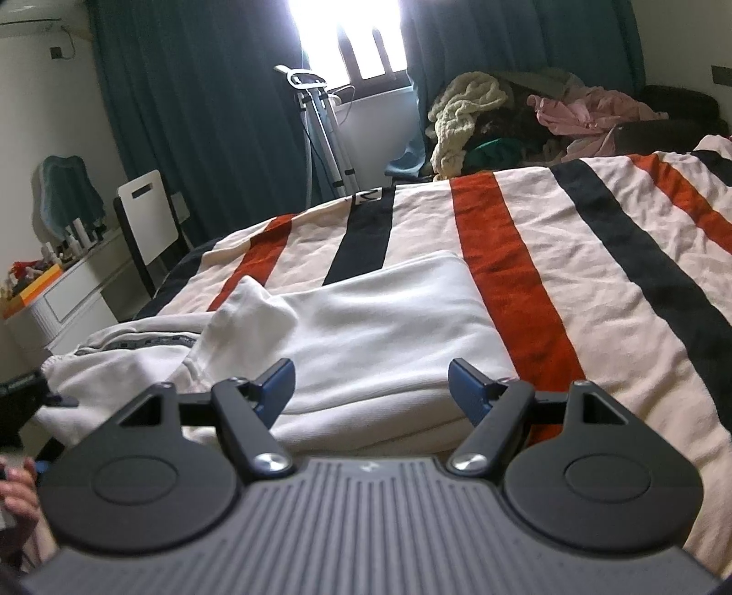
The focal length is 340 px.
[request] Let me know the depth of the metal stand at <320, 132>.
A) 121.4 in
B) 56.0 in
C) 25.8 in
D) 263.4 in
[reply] B
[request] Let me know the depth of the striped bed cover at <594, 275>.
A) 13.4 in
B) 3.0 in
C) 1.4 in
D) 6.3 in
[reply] A
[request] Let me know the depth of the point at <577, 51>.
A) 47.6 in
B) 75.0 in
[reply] A
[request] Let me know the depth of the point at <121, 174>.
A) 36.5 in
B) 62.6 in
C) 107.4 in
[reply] B
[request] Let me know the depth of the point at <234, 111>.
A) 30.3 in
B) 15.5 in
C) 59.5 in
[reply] C
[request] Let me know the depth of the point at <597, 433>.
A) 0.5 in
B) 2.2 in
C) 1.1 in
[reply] B
